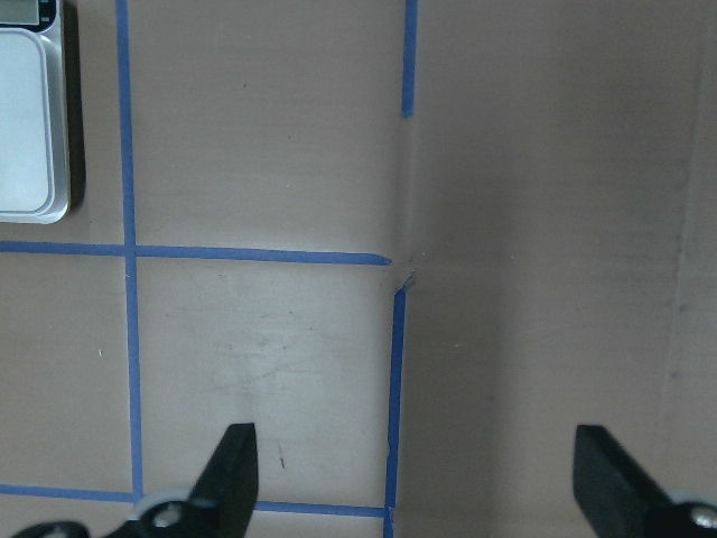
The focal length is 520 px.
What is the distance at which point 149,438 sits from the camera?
476mm

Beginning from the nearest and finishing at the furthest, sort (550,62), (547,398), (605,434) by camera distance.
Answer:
1. (605,434)
2. (550,62)
3. (547,398)

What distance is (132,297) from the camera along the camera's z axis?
18.07 inches

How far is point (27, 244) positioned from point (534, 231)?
1.447ft

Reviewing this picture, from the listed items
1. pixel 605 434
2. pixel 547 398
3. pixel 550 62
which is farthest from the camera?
pixel 547 398

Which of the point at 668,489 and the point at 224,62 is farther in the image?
the point at 668,489

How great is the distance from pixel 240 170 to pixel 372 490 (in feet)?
1.02

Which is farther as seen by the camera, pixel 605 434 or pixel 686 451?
pixel 686 451

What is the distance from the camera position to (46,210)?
0.42 meters

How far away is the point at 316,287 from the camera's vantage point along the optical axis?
45.4 centimetres

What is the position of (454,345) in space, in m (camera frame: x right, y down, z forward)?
(0.082, 0.066, 0.458)

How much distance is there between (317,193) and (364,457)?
24.2cm

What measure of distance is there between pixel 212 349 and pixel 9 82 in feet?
0.88

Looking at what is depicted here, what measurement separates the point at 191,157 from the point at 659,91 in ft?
1.29

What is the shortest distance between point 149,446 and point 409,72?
0.40m

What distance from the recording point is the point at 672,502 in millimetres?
110

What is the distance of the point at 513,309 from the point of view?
0.45m

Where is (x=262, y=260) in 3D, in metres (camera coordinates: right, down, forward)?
(-0.086, -0.009, 0.452)

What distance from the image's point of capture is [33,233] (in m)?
0.45

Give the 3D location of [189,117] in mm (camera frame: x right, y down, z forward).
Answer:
(-145, -130, 438)

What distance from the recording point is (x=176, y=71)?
17.06 inches

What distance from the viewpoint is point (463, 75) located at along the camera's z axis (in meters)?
0.43
